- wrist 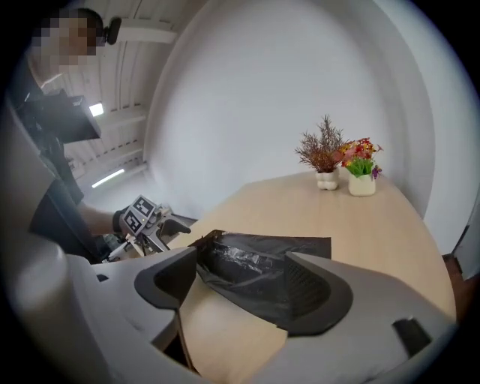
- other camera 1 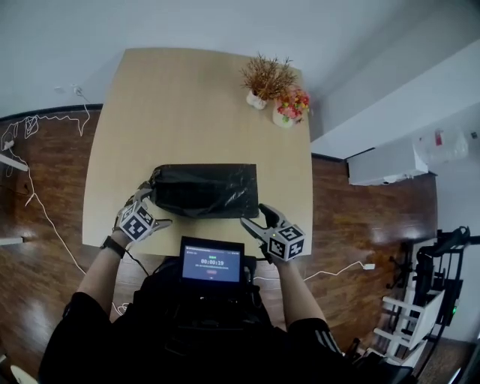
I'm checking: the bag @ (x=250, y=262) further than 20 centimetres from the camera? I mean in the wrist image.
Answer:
yes
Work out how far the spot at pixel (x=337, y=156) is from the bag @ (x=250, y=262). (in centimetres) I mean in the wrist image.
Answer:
42
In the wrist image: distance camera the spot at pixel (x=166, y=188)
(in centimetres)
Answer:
280
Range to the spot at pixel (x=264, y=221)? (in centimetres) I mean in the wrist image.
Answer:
44
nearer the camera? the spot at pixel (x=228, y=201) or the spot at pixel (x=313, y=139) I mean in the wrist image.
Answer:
spot at pixel (x=313, y=139)
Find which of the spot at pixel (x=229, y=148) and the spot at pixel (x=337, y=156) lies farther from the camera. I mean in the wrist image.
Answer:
spot at pixel (x=229, y=148)
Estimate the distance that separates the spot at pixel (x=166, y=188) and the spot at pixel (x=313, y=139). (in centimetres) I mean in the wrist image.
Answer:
337
